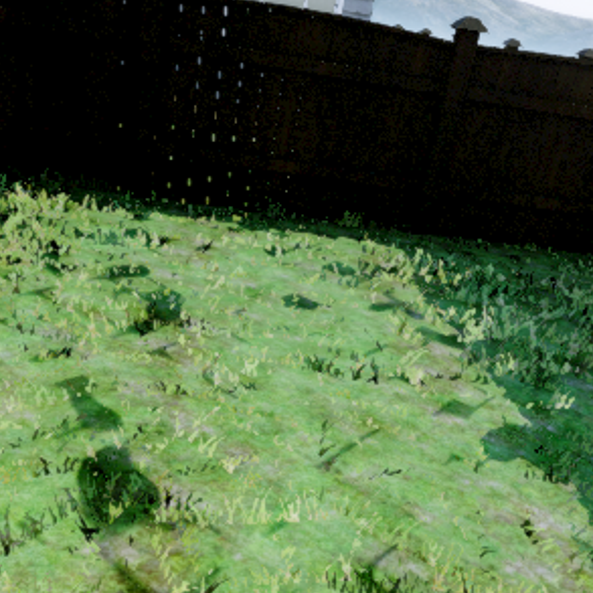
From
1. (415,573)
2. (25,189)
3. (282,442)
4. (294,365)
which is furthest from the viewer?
(25,189)

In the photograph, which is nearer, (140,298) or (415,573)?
(415,573)

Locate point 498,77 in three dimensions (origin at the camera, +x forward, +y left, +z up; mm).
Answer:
(7091, -2137, 2265)

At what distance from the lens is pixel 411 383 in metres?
4.21

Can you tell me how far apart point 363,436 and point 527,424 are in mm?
1093

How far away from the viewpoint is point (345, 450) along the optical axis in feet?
11.2

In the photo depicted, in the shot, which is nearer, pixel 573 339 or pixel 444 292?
pixel 573 339

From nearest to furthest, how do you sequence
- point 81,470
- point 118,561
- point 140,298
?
point 118,561
point 81,470
point 140,298

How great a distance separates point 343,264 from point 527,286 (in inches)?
68.0

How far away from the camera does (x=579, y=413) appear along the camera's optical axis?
4198 millimetres

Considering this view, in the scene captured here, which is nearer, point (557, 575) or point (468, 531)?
point (557, 575)

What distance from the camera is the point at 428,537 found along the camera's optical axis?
2.87 metres

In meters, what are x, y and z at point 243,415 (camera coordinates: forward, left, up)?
(3.56, 0.29, -0.68)

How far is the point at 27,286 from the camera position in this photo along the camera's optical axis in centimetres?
465

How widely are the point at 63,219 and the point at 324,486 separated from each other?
4.12 metres

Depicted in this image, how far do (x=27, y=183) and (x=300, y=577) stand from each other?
5753 millimetres

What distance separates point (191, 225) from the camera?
258 inches

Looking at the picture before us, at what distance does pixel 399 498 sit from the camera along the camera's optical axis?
309 cm

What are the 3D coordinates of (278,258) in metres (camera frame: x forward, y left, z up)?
(6.06, 0.17, 0.33)

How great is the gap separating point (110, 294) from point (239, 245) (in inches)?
68.6

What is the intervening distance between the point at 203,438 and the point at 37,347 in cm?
130

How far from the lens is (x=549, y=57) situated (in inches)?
277

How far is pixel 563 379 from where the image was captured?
4.64m
